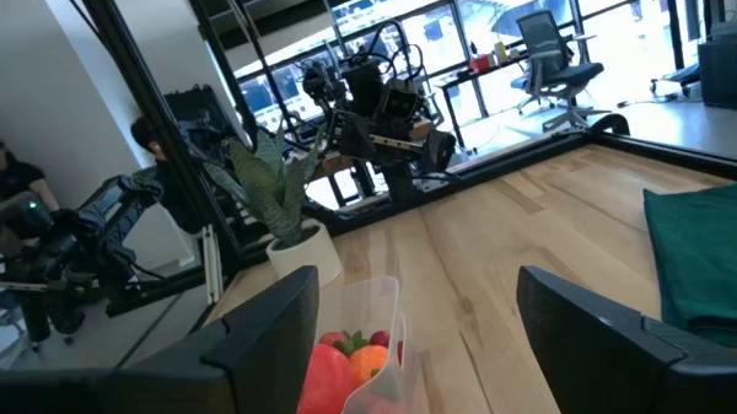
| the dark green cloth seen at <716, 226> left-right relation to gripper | Right |
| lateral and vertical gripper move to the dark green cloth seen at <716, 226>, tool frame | Right 299 millimetres, down 87 millimetres |
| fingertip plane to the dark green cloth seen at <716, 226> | 256 millimetres |
